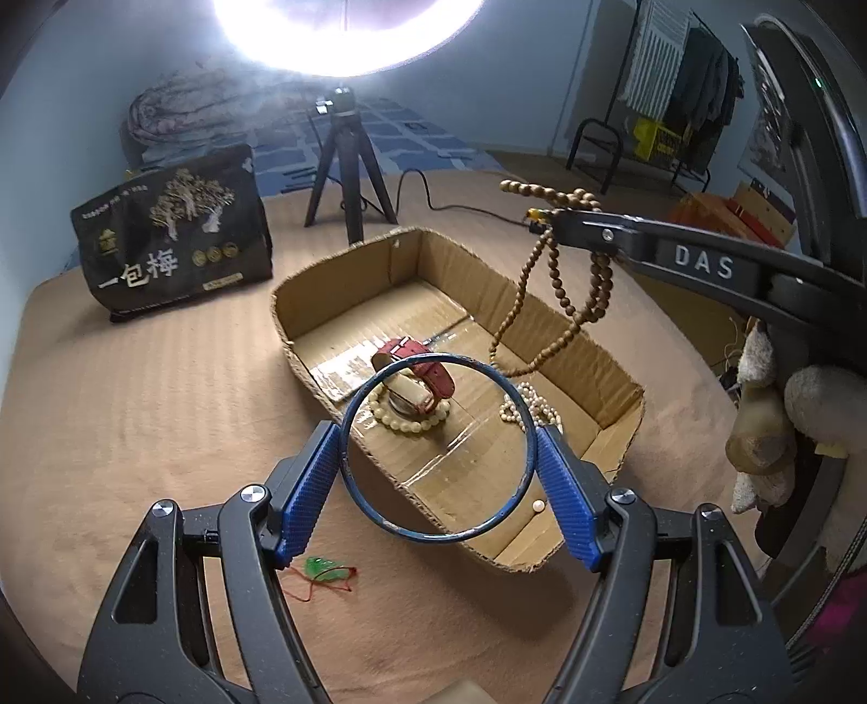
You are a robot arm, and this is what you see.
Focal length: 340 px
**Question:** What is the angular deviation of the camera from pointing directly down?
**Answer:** 39 degrees

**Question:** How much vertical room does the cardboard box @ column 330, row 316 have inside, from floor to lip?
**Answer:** 56 millimeters

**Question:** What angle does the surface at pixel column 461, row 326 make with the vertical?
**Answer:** 83 degrees

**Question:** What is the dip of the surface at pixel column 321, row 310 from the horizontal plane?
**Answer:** 81 degrees

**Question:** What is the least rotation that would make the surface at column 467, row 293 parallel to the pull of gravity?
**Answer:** 10 degrees

